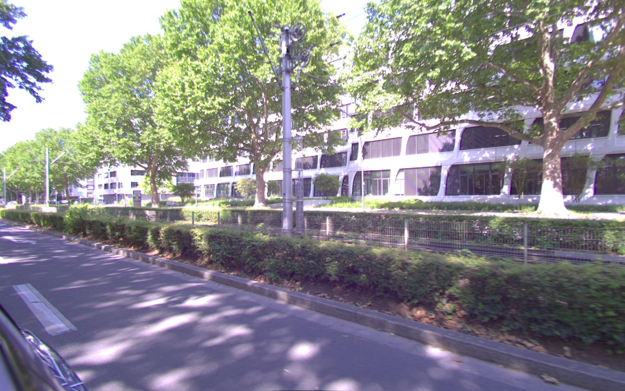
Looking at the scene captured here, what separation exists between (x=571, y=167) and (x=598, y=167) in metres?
1.47

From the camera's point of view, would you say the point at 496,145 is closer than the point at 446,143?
Yes

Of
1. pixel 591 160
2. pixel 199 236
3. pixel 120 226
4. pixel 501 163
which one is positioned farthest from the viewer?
pixel 501 163

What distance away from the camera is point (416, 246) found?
31.7 ft

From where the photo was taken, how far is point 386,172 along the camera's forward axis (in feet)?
128

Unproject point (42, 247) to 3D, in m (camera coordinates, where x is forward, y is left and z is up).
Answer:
(10.67, 8.71, -1.69)

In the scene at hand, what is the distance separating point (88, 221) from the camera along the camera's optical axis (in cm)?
1288

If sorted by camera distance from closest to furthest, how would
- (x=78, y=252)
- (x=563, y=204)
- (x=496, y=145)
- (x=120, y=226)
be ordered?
(x=78, y=252)
(x=120, y=226)
(x=563, y=204)
(x=496, y=145)

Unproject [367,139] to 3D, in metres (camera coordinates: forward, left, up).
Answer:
(39.53, -7.31, 6.53)

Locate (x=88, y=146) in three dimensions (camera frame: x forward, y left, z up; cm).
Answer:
(4530, 3064, 653)

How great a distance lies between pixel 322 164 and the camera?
52.0 metres

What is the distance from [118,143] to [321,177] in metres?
34.1

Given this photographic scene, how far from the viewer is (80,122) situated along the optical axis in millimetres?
49176

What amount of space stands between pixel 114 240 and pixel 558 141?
888 inches

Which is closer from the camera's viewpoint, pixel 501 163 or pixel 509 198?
pixel 509 198

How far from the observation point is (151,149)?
4492 cm

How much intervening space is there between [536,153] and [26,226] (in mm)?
38272

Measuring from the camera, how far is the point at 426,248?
875cm

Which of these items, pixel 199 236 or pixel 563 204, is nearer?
pixel 199 236

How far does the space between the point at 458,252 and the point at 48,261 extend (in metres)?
10.3

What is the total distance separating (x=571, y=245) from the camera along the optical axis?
8.56 m

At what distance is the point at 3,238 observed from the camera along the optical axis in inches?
540

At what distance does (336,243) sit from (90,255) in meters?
7.05
